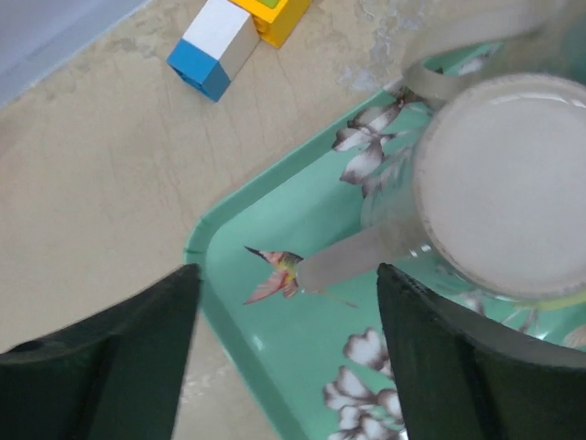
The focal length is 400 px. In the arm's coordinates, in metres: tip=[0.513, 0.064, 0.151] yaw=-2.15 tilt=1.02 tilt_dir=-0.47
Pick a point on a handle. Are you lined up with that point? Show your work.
Handle: at (507, 22)
Where the gripper would land if lowered vertically: (317, 299)
Error right in the image: about 0.097 m
Error up in the image: about 0.118 m
Image right, in the arm's axes = (cos(yaw), sin(yaw)) = (cos(-2.15), sin(-2.15)) = (-0.547, -0.837)
Image up, in the arm's axes = (-sin(yaw), cos(yaw)) = (0.837, -0.547)
Move = error right * image right + error up * image up = 0.097 * (-0.547, -0.837) + 0.118 * (0.837, -0.547) = (0.046, -0.146) m
New position = tip + move = (0.513, 0.064) + (0.046, -0.146) = (0.559, -0.082) m
Distance to move = sqrt(0.046^2 + (-0.146)^2) = 0.153 m
Lined up (within 0.02 m)? 0.153 >= 0.02, so no
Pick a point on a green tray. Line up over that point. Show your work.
Green tray: at (303, 343)
Where the gripper would land if lowered vertically: (317, 299)
Error right in the image: about -0.010 m
Error up in the image: about -0.029 m
Image right, in the arm's axes = (cos(yaw), sin(yaw)) = (cos(-2.15), sin(-2.15)) = (-0.547, -0.837)
Image up, in the arm's axes = (-sin(yaw), cos(yaw)) = (0.837, -0.547)
Move = error right * image right + error up * image up = -0.010 * (-0.547, -0.837) + (-0.029) * (0.837, -0.547) = (-0.019, 0.024) m
New position = tip + move = (0.513, 0.064) + (-0.019, 0.024) = (0.494, 0.088) m
Distance to move = sqrt((-0.019)^2 + 0.024^2) = 0.031 m
Lined up already (within 0.02 m)? 0.031 >= 0.02, so no
